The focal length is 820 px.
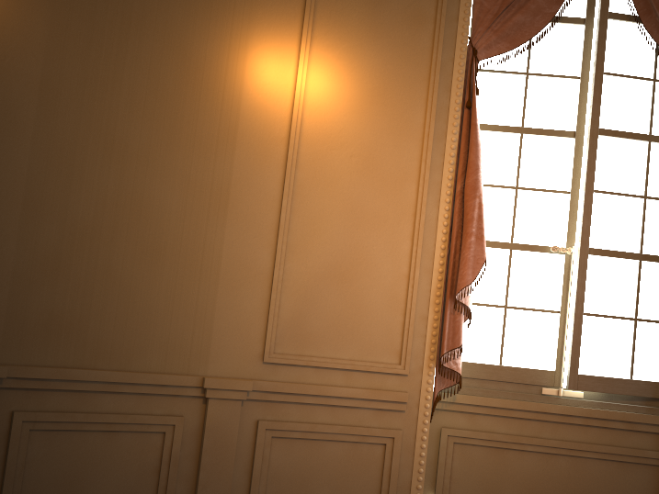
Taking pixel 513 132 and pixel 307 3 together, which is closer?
pixel 307 3

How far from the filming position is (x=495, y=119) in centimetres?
428

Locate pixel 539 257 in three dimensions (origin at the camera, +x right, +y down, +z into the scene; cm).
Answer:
(109, 5, 416)

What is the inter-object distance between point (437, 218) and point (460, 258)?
0.85ft

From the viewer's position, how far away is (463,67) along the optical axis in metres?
4.07

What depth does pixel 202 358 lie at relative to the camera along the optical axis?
374 centimetres

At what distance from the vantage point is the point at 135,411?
3.63m

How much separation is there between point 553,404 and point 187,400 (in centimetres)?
179

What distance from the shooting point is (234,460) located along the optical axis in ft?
12.3

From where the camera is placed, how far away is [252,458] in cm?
378

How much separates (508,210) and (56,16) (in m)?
2.30

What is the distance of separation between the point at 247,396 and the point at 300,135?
1.25 metres

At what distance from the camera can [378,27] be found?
405 cm

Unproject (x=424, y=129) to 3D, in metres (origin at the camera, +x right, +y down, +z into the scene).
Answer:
(0.47, -0.58, 4.03)

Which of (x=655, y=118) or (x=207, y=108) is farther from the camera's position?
(x=655, y=118)

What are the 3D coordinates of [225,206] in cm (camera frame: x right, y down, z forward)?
(-47, -19, 381)

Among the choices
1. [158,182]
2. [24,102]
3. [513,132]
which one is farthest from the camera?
[513,132]

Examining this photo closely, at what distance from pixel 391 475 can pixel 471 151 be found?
1.60 metres

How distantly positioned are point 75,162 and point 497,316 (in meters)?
2.14

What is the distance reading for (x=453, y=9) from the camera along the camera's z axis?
161 inches

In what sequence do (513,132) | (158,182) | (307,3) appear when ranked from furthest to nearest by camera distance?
(513,132) → (307,3) → (158,182)

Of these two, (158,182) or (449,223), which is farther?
(449,223)

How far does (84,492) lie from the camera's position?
352 cm
